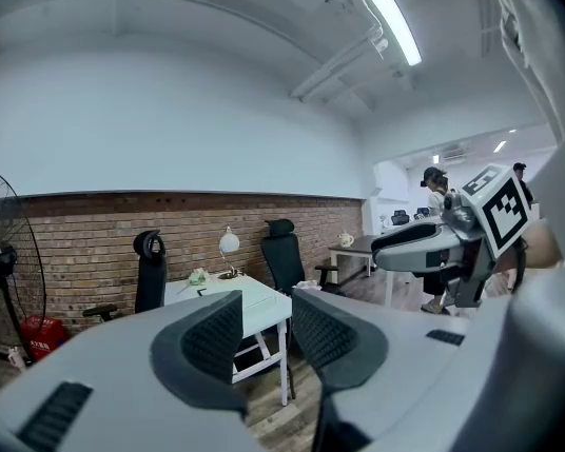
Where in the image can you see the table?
(251, 299)

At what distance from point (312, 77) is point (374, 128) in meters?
1.758

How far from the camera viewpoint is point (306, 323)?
0.320 ft

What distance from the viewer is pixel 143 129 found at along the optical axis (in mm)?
749

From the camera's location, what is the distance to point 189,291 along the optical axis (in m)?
0.859

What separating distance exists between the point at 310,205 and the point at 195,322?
197.6 cm

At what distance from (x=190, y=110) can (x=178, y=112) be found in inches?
3.86

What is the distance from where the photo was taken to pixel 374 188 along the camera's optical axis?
2.672 m

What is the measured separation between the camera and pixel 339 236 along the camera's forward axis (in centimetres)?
193.6

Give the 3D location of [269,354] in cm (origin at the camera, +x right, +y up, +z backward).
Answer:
(-4.9, -60.8, -64.1)

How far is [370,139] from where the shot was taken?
260.3cm

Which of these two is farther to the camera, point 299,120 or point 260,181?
point 299,120

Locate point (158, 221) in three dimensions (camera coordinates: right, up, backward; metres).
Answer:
(-0.901, 0.018, -0.962)

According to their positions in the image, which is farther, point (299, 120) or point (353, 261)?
point (353, 261)

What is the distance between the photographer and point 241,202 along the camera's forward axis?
1.395 m

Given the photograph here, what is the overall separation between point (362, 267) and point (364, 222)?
0.846m

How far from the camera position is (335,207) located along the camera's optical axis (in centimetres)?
233.6

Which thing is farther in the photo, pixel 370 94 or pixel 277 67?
pixel 370 94
